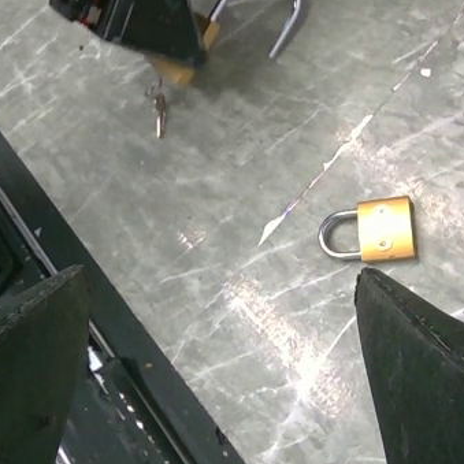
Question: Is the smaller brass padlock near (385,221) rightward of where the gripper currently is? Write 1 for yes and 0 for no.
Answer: 1

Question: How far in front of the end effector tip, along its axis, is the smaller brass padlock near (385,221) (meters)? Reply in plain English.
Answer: In the gripper's forward direction, the gap from the tips to the smaller brass padlock near (385,221) measures 0.117 meters.

